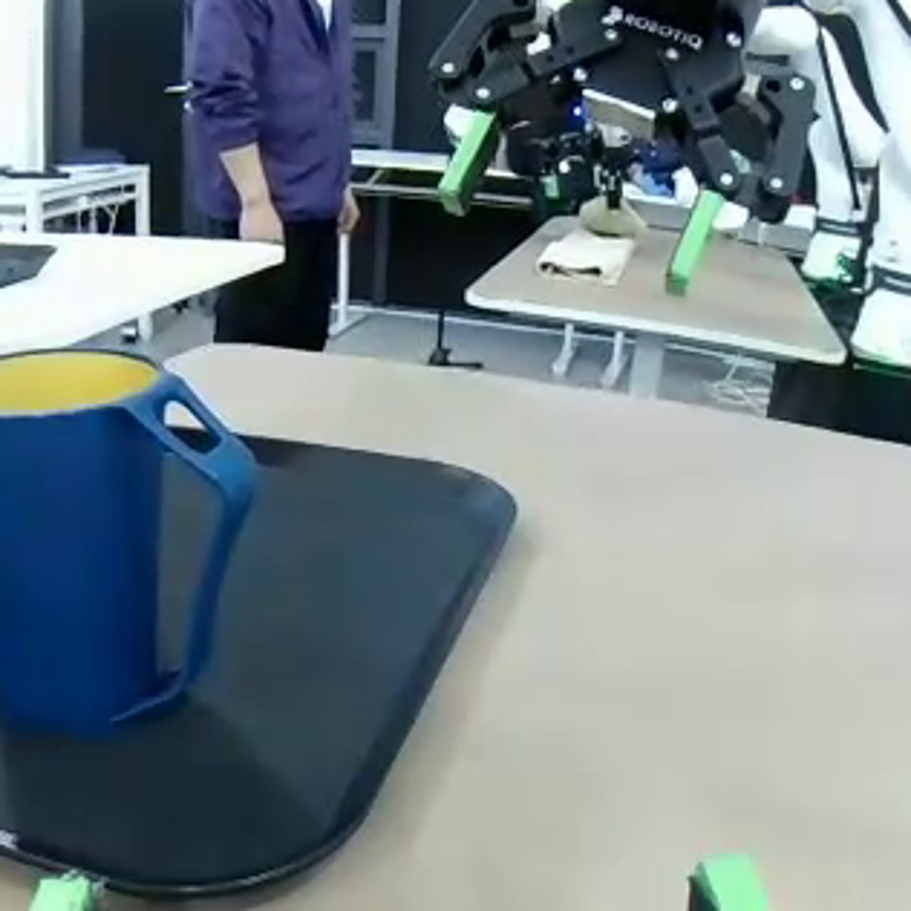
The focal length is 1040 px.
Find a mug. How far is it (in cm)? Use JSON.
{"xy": [70, 534], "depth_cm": 31.3}
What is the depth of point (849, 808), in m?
0.34
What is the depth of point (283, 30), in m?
1.81
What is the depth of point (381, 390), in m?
0.73
